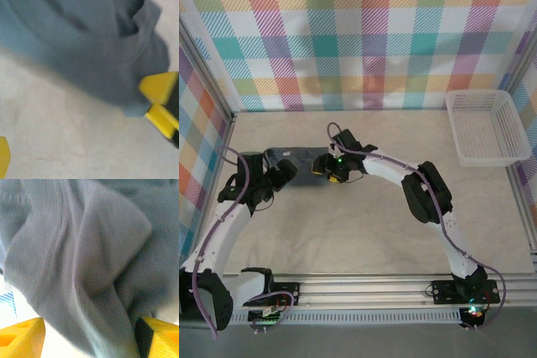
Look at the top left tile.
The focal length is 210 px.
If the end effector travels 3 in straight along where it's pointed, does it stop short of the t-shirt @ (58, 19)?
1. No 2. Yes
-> 2
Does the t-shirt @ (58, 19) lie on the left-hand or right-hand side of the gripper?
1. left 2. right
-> 1
